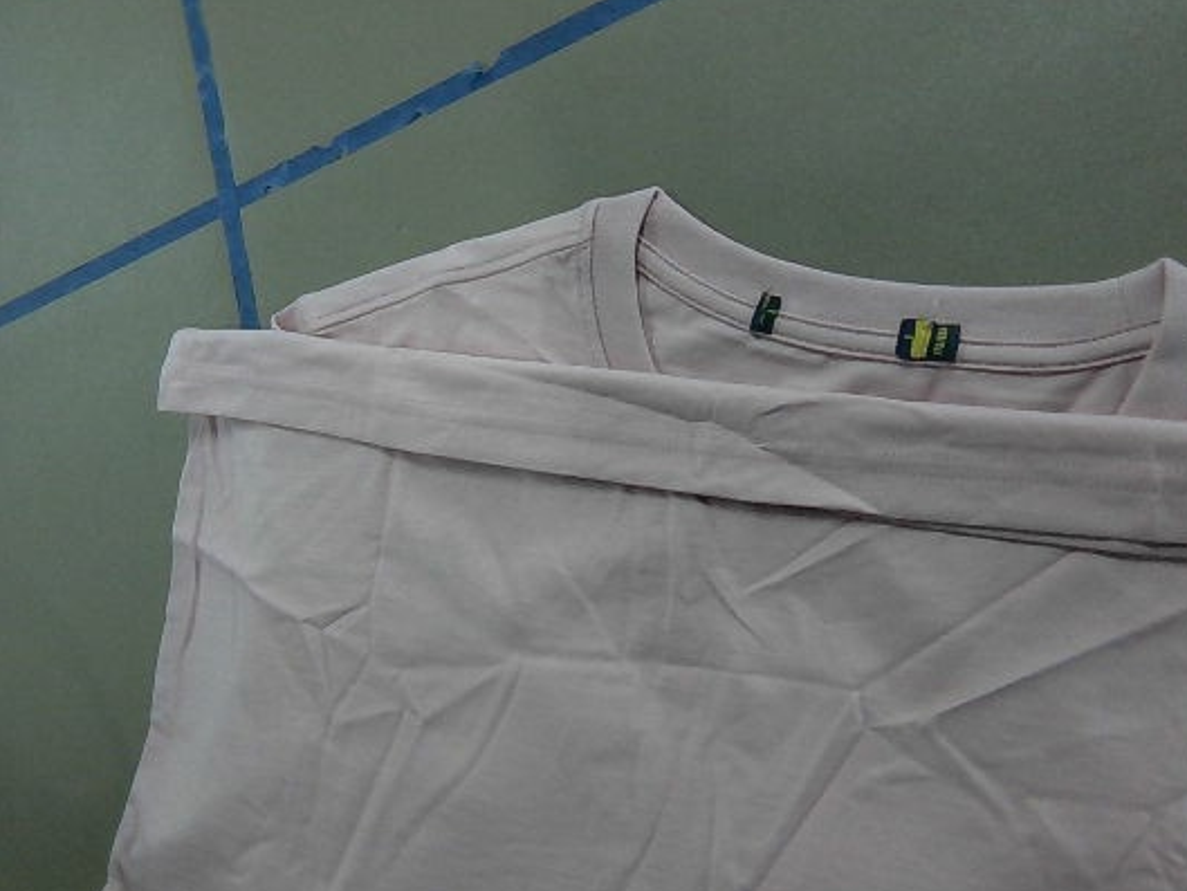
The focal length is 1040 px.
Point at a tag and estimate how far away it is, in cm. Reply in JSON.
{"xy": [923, 340], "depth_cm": 31.0}
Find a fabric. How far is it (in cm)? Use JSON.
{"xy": [649, 660], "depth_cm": 34.3}
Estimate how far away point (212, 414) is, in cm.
42.7
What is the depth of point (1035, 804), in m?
0.292
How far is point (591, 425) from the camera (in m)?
0.354
